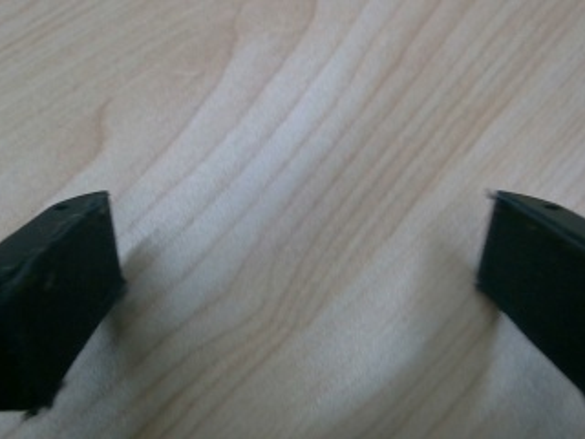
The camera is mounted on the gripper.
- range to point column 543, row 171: 11.6 cm
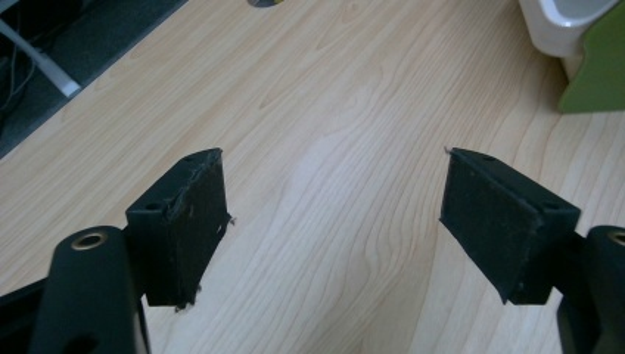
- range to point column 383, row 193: 20.7 cm
